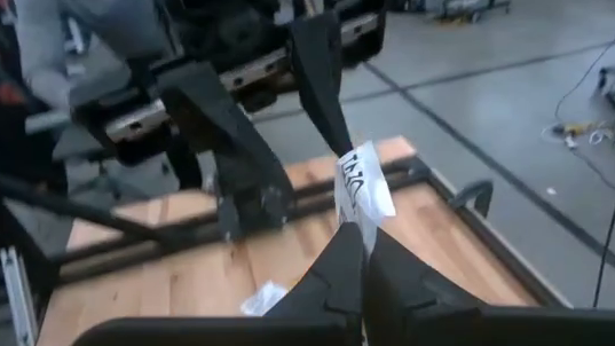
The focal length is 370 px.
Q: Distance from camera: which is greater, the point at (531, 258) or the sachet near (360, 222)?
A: the point at (531, 258)
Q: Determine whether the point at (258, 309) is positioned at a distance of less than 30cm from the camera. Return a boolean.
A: false
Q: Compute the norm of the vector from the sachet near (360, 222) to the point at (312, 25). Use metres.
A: around 0.133m
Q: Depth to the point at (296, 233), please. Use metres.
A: around 0.697m
